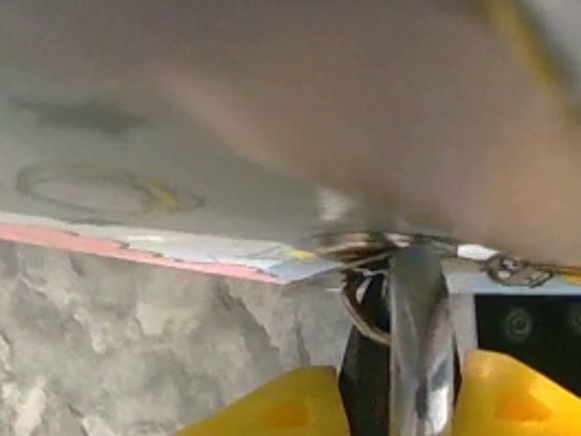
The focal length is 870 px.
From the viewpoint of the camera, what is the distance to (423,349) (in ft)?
0.246

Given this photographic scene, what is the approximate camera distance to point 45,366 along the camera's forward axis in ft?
0.486

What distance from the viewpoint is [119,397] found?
16.6cm

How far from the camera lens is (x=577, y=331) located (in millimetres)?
209

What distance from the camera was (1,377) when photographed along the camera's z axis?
0.140 meters

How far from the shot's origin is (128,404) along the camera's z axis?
0.554 ft

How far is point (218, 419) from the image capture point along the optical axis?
0.083 metres

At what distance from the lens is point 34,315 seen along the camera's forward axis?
0.144m

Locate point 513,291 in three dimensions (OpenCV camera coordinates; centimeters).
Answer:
(5.6, 1.8, 21.5)

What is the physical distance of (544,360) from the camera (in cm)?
21.2
